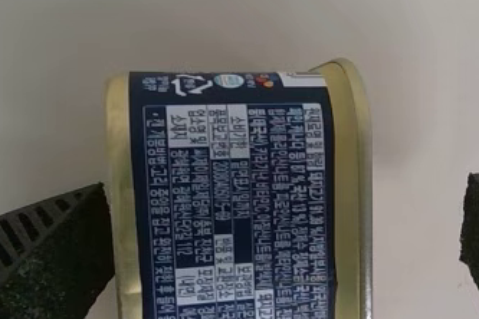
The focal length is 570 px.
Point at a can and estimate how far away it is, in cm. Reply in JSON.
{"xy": [242, 170], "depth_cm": 10.9}
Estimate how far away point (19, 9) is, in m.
0.138
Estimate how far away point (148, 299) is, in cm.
10.8
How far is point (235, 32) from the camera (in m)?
0.155
